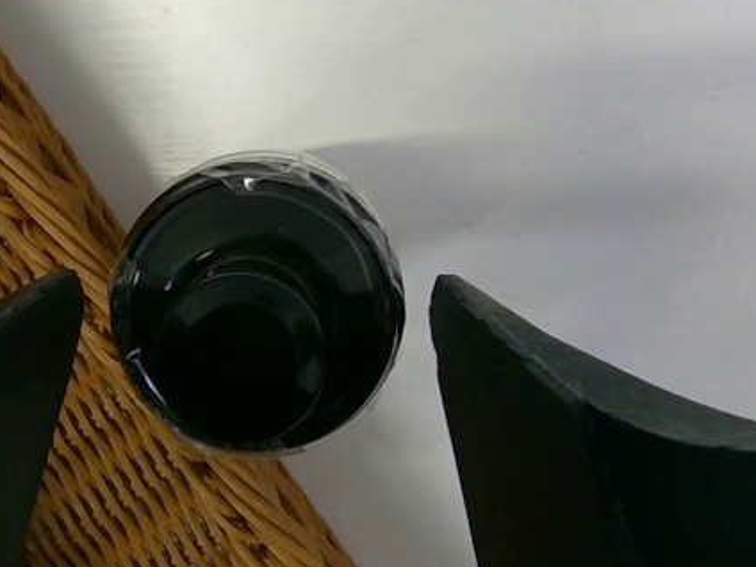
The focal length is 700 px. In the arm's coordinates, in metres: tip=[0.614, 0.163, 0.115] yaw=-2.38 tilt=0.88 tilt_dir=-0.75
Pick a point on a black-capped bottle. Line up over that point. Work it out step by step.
Black-capped bottle: pixel (259, 296)
Where the gripper would land: (253, 288)
Offset right in the picture ≈ 0.007 m
Offset up in the picture ≈ 0.004 m
Picture right, in the arm's axes = (cos(yaw), sin(yaw)) = (cos(-2.38), sin(-2.38)) = (-0.724, -0.690)
Picture up, in the arm's axes = (-sin(yaw), cos(yaw)) = (0.690, -0.724)
Move = offset right × picture right + offset up × picture up = 0.007 × (-0.724, -0.690) + 0.004 × (0.690, -0.724) = (-0.002, -0.008) m
Target = tip + move = (0.614, 0.163) + (-0.002, -0.008) = (0.612, 0.155) m
Length of the move = √((-0.002)² + (-0.008)²) = 0.008 m
Lined up before the move (within 0.02 m)? 0.008 < 0.02, so yes
